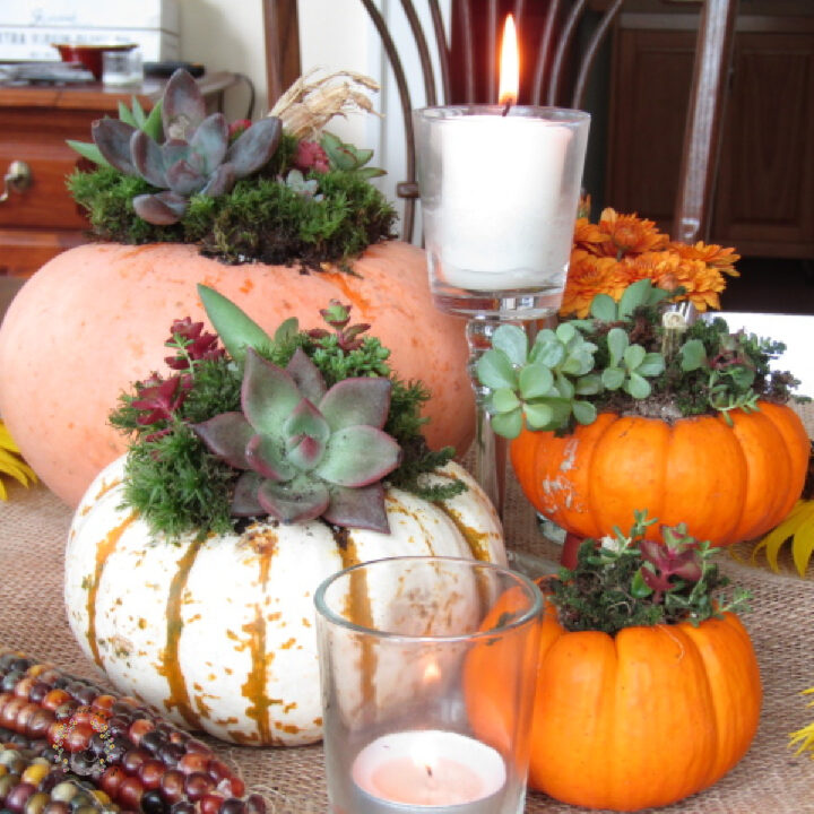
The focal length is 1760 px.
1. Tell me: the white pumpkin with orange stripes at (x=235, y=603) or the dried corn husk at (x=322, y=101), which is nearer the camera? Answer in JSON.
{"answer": "white pumpkin with orange stripes"}
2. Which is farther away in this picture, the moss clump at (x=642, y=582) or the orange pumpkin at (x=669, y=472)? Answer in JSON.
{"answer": "orange pumpkin"}
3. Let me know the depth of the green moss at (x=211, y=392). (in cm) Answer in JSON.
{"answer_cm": 50.7}
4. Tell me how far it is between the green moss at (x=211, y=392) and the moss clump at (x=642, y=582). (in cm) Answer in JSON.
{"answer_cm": 13.4}
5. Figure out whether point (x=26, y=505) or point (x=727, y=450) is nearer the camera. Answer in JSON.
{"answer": "point (x=727, y=450)"}
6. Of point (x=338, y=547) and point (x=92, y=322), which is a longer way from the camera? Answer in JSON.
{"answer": "point (x=92, y=322)"}
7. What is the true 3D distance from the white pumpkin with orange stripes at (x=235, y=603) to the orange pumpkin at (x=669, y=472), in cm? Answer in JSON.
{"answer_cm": 15.8}
